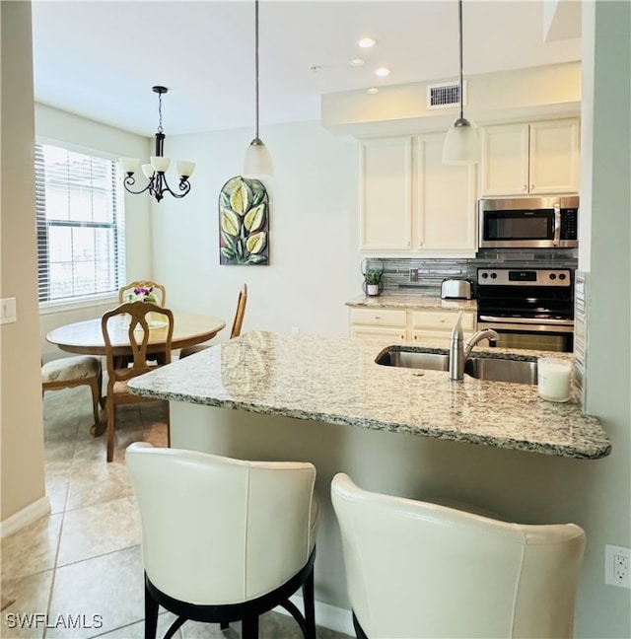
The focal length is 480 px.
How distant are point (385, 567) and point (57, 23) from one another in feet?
11.1

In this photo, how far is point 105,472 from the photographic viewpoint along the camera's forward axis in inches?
119

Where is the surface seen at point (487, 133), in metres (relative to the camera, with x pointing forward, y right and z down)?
(3.85, 1.37, -1.49)

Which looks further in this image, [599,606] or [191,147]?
[191,147]

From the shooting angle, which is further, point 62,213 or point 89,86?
point 62,213

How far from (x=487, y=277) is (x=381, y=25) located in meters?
2.06

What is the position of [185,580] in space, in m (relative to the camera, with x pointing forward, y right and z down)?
(1.31, -0.35, 0.71)

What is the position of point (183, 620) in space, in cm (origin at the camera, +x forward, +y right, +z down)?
(151, -41, 94)

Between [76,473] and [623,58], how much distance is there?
10.9 ft

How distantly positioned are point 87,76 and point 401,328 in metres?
3.17

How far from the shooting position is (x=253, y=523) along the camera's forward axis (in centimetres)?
126

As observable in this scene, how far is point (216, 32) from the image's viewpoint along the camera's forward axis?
2928 millimetres

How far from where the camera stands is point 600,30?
135 cm

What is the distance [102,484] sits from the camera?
2.87 metres

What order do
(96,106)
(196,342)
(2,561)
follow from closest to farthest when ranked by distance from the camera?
(2,561)
(196,342)
(96,106)

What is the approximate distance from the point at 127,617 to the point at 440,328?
2876 millimetres

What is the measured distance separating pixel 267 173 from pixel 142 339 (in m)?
1.72

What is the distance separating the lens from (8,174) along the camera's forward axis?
2.28 metres

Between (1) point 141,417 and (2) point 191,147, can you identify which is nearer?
(1) point 141,417

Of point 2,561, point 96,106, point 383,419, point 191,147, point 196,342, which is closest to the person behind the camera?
point 383,419

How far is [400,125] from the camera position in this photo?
3.95 m

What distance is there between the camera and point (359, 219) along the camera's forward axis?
14.2 feet

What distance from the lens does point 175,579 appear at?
1.33 m
